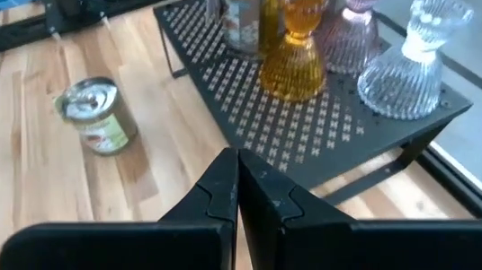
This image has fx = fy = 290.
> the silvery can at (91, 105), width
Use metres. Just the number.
0.069
